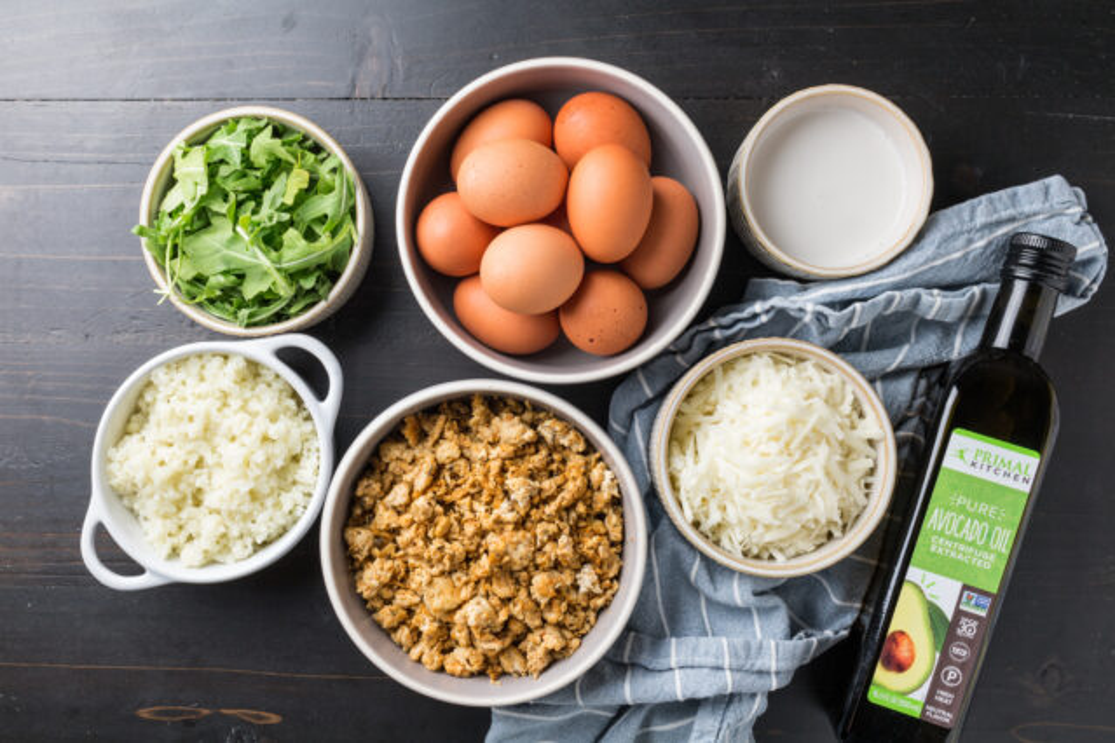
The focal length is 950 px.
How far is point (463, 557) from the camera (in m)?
0.480
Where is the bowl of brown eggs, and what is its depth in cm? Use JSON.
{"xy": [560, 222], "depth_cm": 47.7}
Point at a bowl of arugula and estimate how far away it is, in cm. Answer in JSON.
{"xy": [255, 222], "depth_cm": 48.6}
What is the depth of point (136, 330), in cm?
55.3
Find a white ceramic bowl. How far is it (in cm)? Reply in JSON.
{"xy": [383, 640], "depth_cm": 48.7}
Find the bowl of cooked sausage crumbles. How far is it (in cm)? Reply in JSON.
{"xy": [482, 541], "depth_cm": 48.2}
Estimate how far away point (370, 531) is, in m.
0.489
